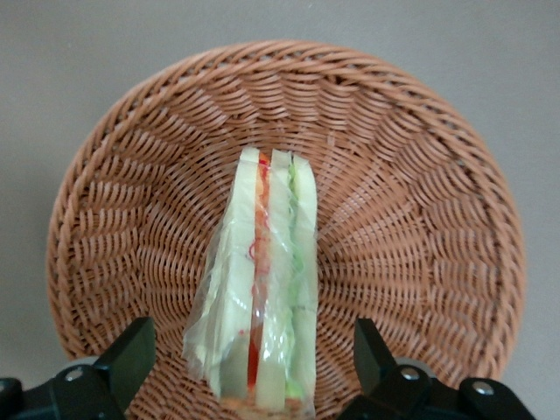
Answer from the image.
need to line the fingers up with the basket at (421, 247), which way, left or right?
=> right
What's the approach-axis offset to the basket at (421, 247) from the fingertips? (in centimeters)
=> around 7.9 cm
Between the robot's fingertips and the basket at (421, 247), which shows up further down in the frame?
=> the robot's fingertips
